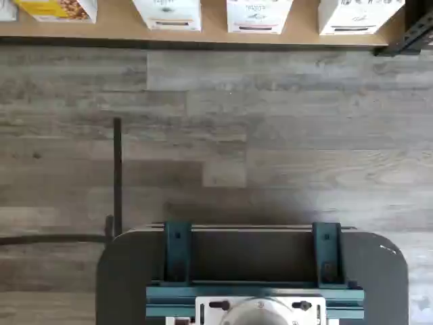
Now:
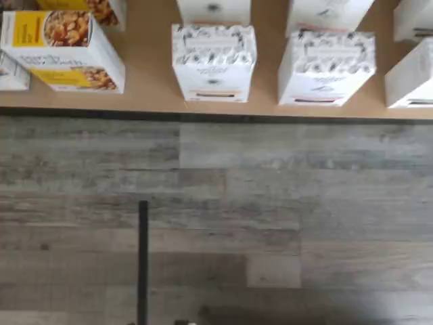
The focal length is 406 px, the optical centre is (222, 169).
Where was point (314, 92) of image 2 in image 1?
[251, 19]
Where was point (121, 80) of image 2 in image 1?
[93, 10]
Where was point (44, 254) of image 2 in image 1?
[37, 161]
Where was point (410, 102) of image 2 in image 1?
[334, 29]
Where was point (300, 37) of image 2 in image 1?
out of view
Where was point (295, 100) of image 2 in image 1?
[239, 28]
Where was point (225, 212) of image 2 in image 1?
[185, 127]
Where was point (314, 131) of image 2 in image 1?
[261, 58]
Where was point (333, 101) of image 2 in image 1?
[271, 29]
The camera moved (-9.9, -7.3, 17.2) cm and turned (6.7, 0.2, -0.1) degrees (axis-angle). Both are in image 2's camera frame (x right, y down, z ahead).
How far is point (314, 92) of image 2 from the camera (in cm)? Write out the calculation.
Match in image 1: (251, 19)
Lens distortion: small
Corrected for the turn = (251, 19) rotated by (-6.7, -0.2, 0.1) degrees = (249, 71)
Parallax in x = 249 - 314 = -65 px
Pixels from centre = 249 - 222 = 27 px
Depth = (focal length * move right - pixels from centre * move ahead) / parallax = (406 * (-9.9) - 27 * 17.2) / (-65) = (-4019.4 - 464.4) / (-65) = -4483.8 / (-65) = 69.0 cm
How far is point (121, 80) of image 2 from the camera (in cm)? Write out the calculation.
Match in image 1: (93, 10)
Lens distortion: small
Corrected for the turn = (93, 10) rotated by (-6.7, -0.2, 0.1) degrees = (97, 62)
Parallax in x = 97 - 121 = -24 px
Pixels from centre = 97 - 222 = -125 px
Depth = (focal length * move right - pixels from centre * move ahead) / parallax = (406 * (-9.9) - (-125) * 17.2) / (-24) = (-4019.4 - (-2150)) / (-24) = -1869.4 / (-24) = 77.9 cm
